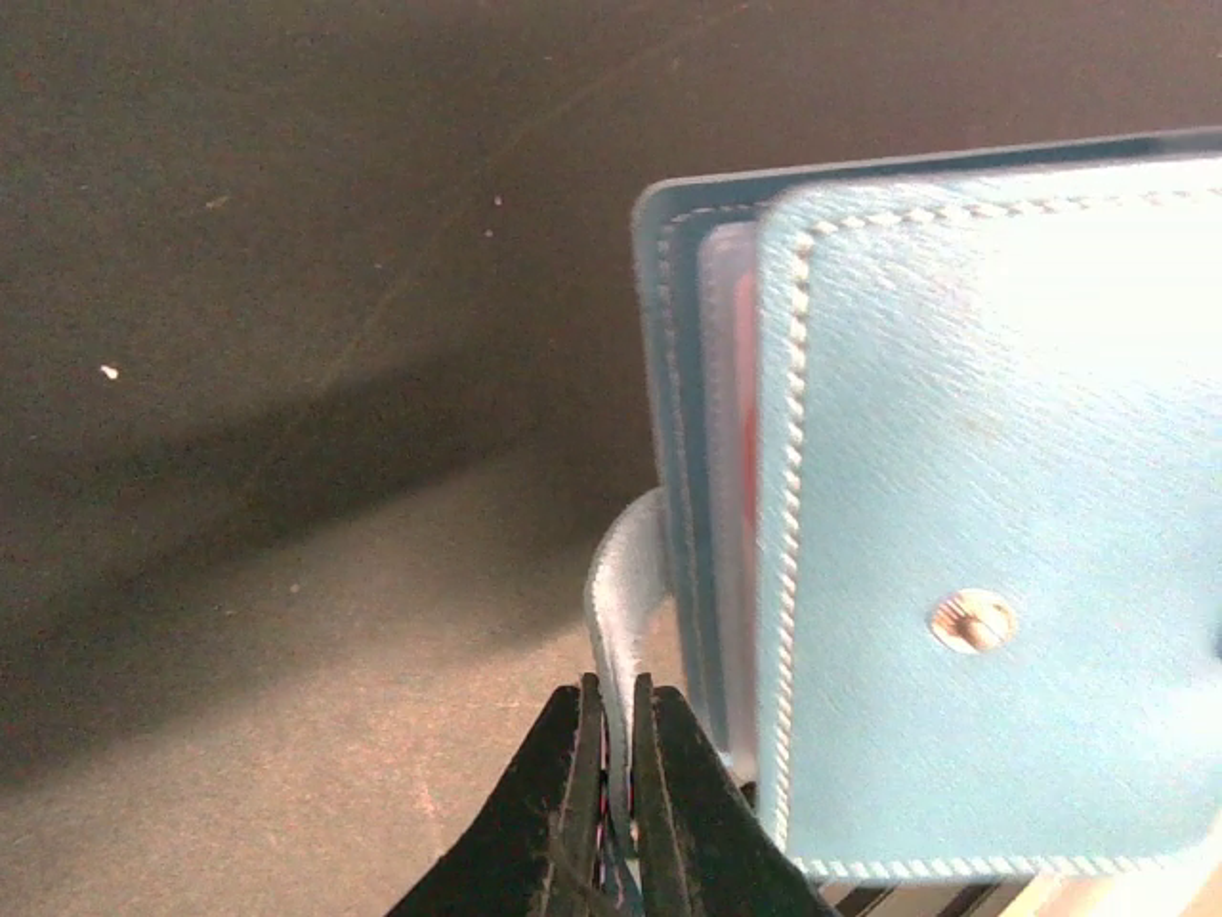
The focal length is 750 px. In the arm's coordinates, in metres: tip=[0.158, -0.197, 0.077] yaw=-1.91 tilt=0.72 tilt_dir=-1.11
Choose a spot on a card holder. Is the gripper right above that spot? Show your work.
Card holder: at (986, 616)
Going straight down, the gripper lands at: (440, 634)
Error right in the image ≈ 0.037 m
Error up in the image ≈ 0.014 m
Image right, in the arm's axes = (cos(yaw), sin(yaw)) = (cos(-1.91), sin(-1.91)) = (-0.333, -0.943)
Image up, in the arm's axes = (-sin(yaw), cos(yaw)) = (0.943, -0.333)
Move = error right · image right + error up · image up = 0.037 · (-0.333, -0.943) + 0.014 · (0.943, -0.333) = (0.001, -0.040) m
Goal = tip + move = (0.158, -0.197) + (0.001, -0.040) = (0.159, -0.237) m
Distance to move = √(0.001² + (-0.040)²) = 0.040 m
Lined up (within 0.02 m)? 0.040 ≥ 0.02, so no
